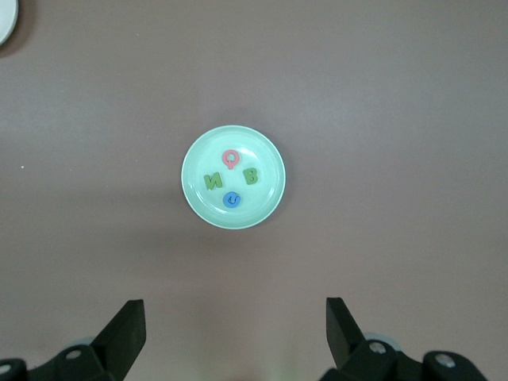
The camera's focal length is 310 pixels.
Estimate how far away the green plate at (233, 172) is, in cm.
59.6
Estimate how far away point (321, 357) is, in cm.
65.6
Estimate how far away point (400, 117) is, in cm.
58.4
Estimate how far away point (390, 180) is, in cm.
60.0
